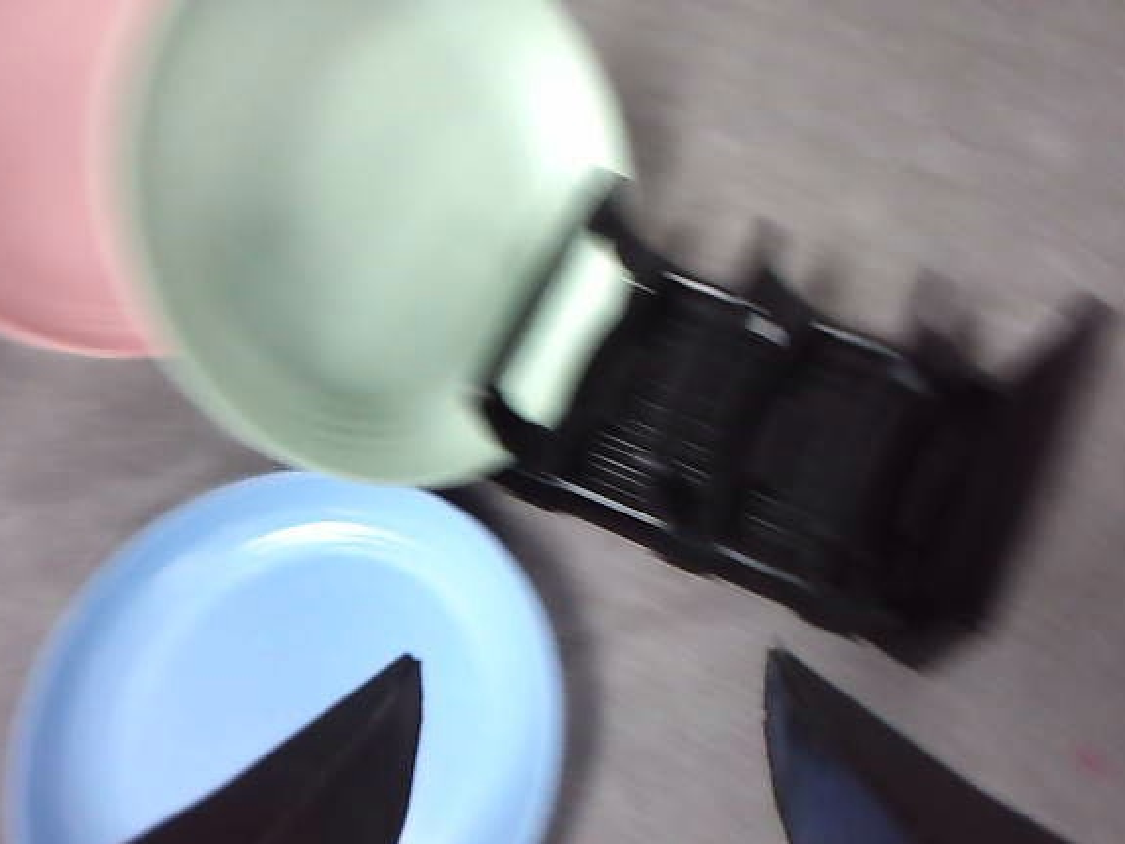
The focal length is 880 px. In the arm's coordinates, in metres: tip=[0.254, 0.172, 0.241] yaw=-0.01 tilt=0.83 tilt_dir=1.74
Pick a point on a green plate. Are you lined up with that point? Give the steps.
Green plate: at (356, 178)
Where the gripper would land if lowered straight down: (696, 810)
Offset right in the image: about -0.108 m
Offset up in the image: about 0.207 m
Image right, in the arm's axes = (cos(yaw), sin(yaw)) = (cos(-0.01), sin(-0.01)) = (1.000, -0.010)
Image up, in the arm's axes = (-sin(yaw), cos(yaw)) = (0.010, 1.000)
Move = offset right * image right + offset up * image up = -0.108 * (1.000, -0.010) + 0.207 * (0.010, 1.000) = (-0.106, 0.208) m
Goal = tip + move = (0.254, 0.172) + (-0.106, 0.208) = (0.148, 0.380) m
Length of the move = sqrt((-0.106)^2 + 0.208^2) = 0.233 m
Lined up (within 0.02 m)? 0.233 >= 0.02, so no
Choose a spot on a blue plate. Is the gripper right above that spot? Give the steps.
Blue plate: at (286, 585)
Where the gripper would land if lowered straight down: (696, 810)
Offset right in the image: about -0.162 m
Offset up in the image: about 0.084 m
Image right, in the arm's axes = (cos(yaw), sin(yaw)) = (cos(-0.01), sin(-0.01)) = (1.000, -0.010)
Image up, in the arm's axes = (-sin(yaw), cos(yaw)) = (0.010, 1.000)
Move = offset right * image right + offset up * image up = -0.162 * (1.000, -0.010) + 0.084 * (0.010, 1.000) = (-0.161, 0.086) m
Goal = tip + move = (0.254, 0.172) + (-0.161, 0.086) = (0.093, 0.258) m
Length of the move = sqrt((-0.161)^2 + 0.086^2) = 0.183 m
Lined up (within 0.02 m)? 0.183 >= 0.02, so no
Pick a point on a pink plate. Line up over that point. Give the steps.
Pink plate: at (32, 67)
Where the gripper would land if lowered straight down: (696, 810)
Offset right in the image: about -0.249 m
Offset up in the image: about 0.272 m
Image right, in the arm's axes = (cos(yaw), sin(yaw)) = (cos(-0.01), sin(-0.01)) = (1.000, -0.010)
Image up, in the arm's axes = (-sin(yaw), cos(yaw)) = (0.010, 1.000)
Move = offset right * image right + offset up * image up = -0.249 * (1.000, -0.010) + 0.272 * (0.010, 1.000) = (-0.246, 0.274) m
Goal = tip + move = (0.254, 0.172) + (-0.246, 0.274) = (0.008, 0.446) m
Length of the move = sqrt((-0.246)^2 + 0.274^2) = 0.368 m
Lined up to begin with (within 0.02 m)? 0.368 >= 0.02, so no
